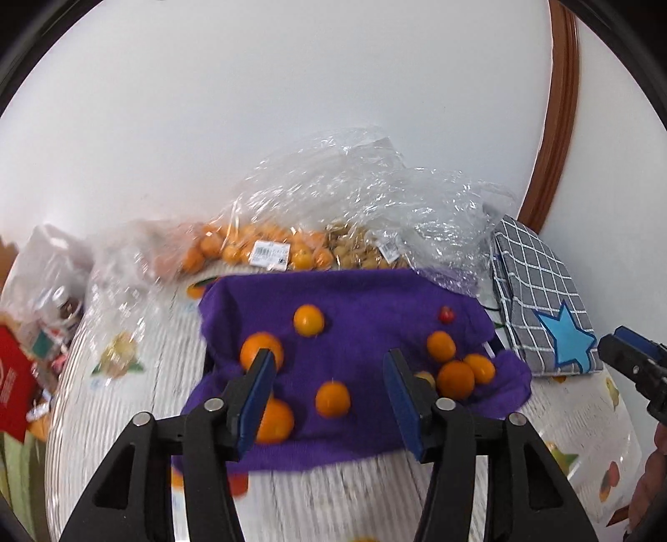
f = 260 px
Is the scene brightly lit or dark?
The scene is brightly lit.
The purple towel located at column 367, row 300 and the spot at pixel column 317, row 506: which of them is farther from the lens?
the purple towel located at column 367, row 300
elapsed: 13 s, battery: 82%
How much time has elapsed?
The elapsed time is 13 seconds.
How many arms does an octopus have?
An octopus has eight arms.
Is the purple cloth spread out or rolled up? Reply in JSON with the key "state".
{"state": "spread out"}
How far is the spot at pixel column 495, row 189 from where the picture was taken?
around 49.5 centimetres
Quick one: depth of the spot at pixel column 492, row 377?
around 23.5 centimetres
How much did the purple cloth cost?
Can't tell from the photo.
